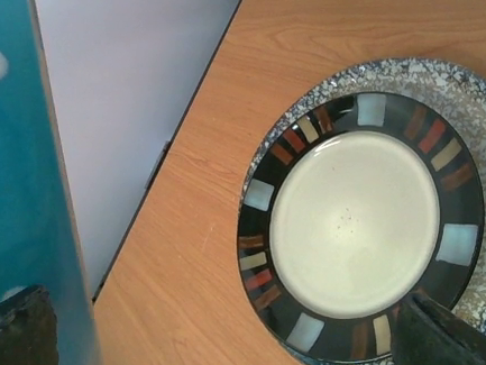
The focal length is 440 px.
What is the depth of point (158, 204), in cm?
62.5
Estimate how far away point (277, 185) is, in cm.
43.4
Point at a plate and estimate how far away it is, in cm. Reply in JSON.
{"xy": [363, 212], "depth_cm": 36.3}
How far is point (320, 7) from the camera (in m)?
0.514
